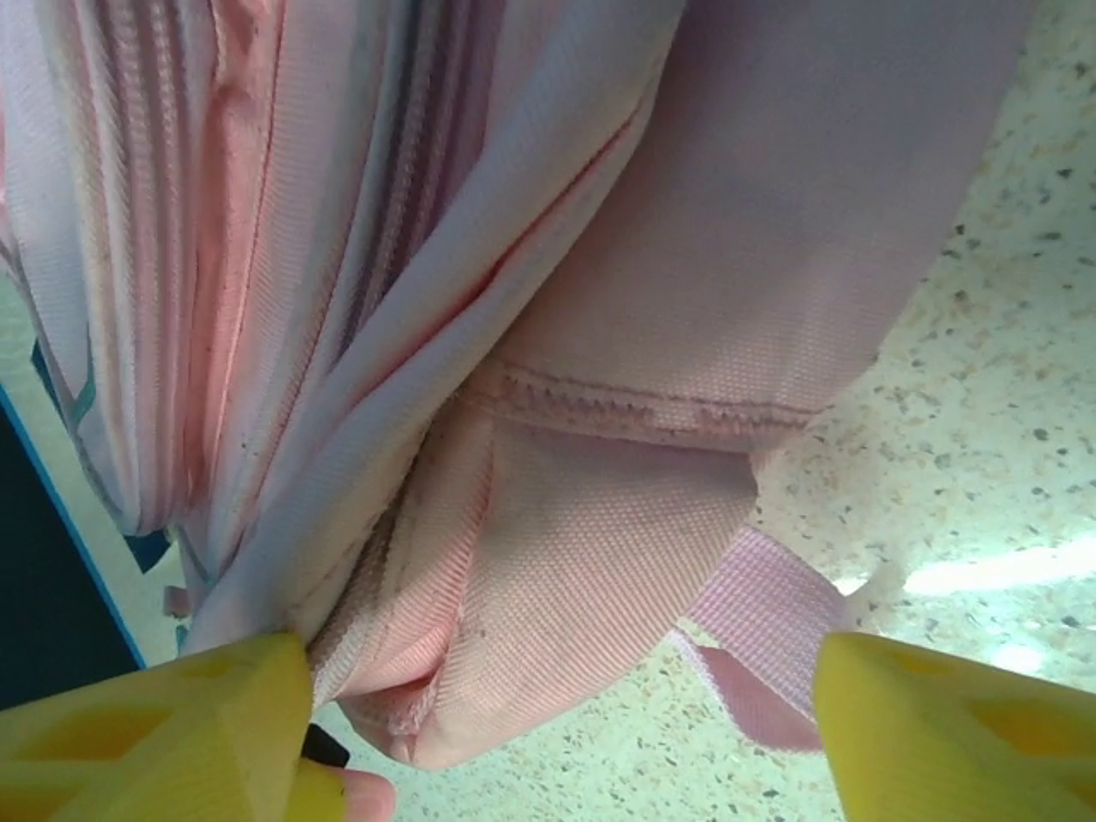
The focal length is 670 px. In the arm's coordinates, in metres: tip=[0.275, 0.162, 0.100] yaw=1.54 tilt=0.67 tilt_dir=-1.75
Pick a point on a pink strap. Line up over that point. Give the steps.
Pink strap: at (762, 625)
Going straight down, the gripper lands at: (564, 663)
Offset right in the picture ≈ 0.010 m
Offset up in the picture ≈ -0.023 m (as if seen from straight overhead; perspective puts the point's pixel above the landing spot)
Picture right, in the arm's axes = (cos(yaw), sin(yaw)) = (cos(1.54), sin(1.54)) = (0.031, 1.000)
Picture up, in the arm's axes = (-sin(yaw), cos(yaw)) = (-1.000, 0.031)
Move = offset right × picture right + offset up × picture up = 0.010 × (0.031, 1.000) + (-0.023) × (-1.000, 0.031) = (0.023, 0.009) m
New position = tip + move = (0.275, 0.162) + (0.023, 0.009) = (0.298, 0.171) m
Distance to move = √(0.023² + 0.009²) = 0.025 m
Lined up before the move (within 0.02 m)? 0.025 ≥ 0.02, so no
